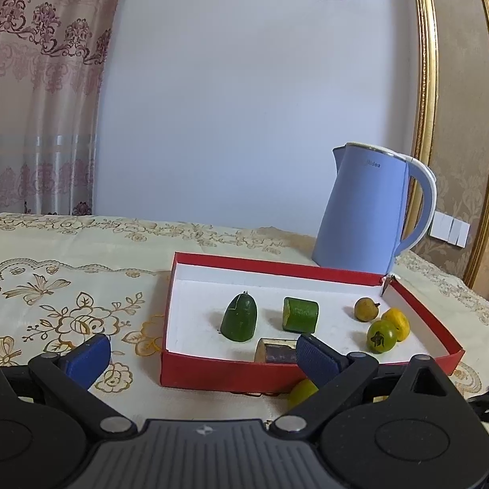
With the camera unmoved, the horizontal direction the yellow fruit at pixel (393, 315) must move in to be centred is left.
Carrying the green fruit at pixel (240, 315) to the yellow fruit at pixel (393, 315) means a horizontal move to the right in the frame.
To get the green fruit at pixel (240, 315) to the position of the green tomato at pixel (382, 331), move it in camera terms 5.9 inches right, 0.9 inches down and 0.0 inches forward.
